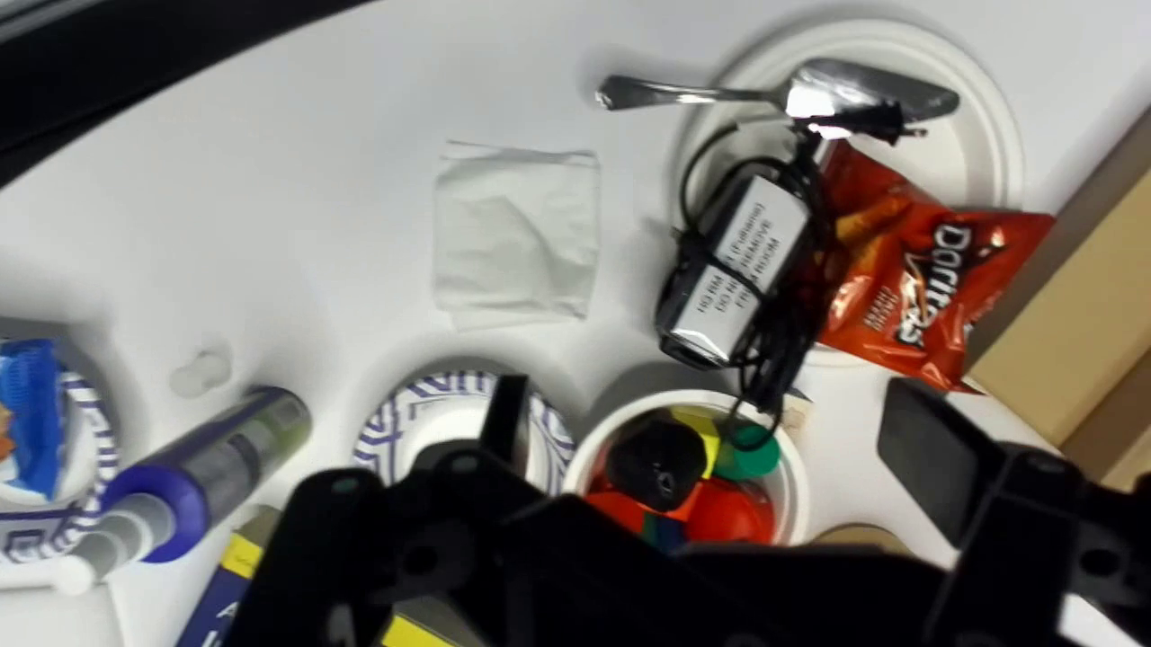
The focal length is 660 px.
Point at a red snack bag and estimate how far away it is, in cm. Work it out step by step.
Position in the image: (937, 257)
Edges: (878, 363), (936, 202)
Size in pixels = sqrt((936 - 878)^2 + (363 - 202)^2) = 171 px
Physical size: about 10.2 cm
Depth = focal length * physical size / size in pixels = 660 * 10.2 / 171 = 39.4 cm
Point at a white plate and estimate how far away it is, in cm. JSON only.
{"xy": [960, 163], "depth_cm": 43.4}
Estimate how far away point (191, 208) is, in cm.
43.0
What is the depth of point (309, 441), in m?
0.460
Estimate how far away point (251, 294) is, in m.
0.441
